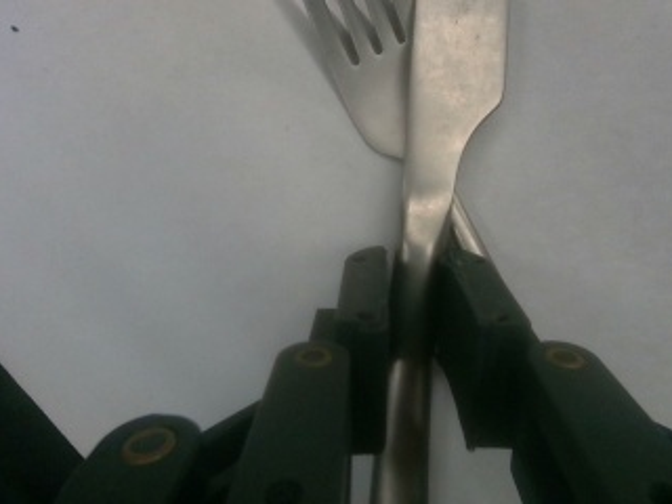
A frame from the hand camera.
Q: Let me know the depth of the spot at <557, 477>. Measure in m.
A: 0.052
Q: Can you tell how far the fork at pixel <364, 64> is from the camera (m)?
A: 0.104
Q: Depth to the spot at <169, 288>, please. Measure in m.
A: 0.117
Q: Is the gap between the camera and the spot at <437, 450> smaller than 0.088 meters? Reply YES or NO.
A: NO
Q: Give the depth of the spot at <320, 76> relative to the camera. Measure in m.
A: 0.109
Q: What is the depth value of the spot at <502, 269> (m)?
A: 0.107
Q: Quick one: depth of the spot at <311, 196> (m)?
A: 0.111
